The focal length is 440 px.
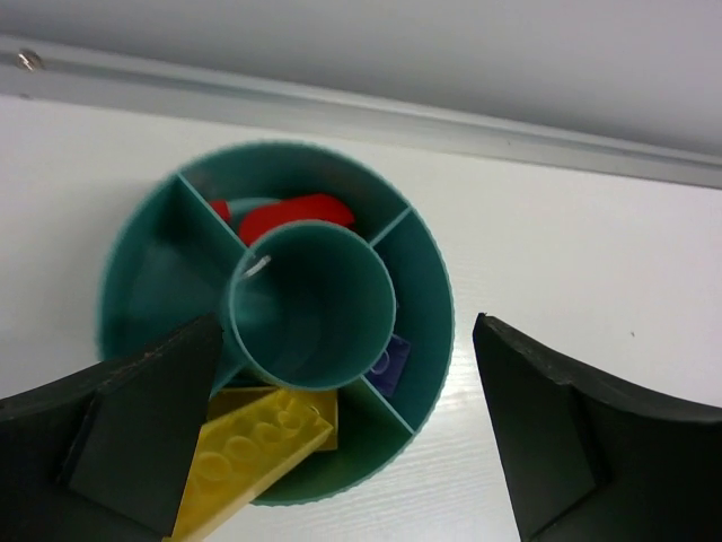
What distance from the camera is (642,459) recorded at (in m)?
0.061

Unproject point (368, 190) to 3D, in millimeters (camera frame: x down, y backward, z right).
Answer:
(-40, -218, 1)

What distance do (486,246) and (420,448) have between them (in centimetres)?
15.9

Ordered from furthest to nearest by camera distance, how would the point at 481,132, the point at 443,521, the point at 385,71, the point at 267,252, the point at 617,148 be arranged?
the point at 617,148
the point at 481,132
the point at 385,71
the point at 443,521
the point at 267,252

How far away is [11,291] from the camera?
0.221 meters

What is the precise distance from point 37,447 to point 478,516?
0.981 feet

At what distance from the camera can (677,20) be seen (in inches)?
12.60

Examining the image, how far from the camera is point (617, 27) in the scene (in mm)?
321

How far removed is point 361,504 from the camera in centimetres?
27.0

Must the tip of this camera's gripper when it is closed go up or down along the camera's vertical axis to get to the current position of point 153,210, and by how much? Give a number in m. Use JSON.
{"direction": "up", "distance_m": 0.043}

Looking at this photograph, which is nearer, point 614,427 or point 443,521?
point 614,427

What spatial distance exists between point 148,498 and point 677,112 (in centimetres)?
54.4

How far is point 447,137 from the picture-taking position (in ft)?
1.217

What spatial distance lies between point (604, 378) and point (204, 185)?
0.578 ft

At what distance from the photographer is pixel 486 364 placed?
0.136 metres

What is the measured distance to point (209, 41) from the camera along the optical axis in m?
0.294

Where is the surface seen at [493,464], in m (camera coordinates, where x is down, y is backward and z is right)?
(0.136, -0.311, 0.091)

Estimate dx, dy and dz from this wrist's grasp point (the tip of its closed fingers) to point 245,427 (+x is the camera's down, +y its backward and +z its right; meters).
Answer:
(0.044, -0.028, -0.042)

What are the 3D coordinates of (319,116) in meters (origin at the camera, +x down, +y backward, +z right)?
(-0.115, -0.328, -0.034)

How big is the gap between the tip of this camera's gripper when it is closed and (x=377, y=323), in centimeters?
3.3

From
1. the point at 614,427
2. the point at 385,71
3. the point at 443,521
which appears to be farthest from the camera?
the point at 385,71

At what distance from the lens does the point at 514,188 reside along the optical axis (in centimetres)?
37.2

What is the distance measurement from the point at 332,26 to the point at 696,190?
430 mm

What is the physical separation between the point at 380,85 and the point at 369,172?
184 mm

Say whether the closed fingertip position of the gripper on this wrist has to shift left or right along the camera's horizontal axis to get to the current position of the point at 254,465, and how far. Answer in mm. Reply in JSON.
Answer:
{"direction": "left", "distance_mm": 34}

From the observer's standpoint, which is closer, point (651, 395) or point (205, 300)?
point (651, 395)
